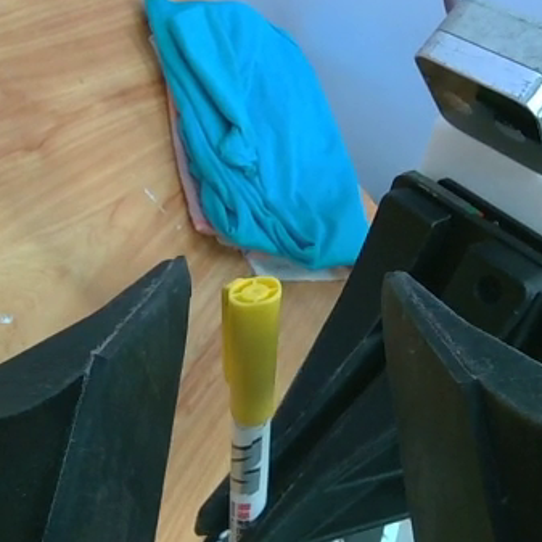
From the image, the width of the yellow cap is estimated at 12mm.
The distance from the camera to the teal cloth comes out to 562mm.
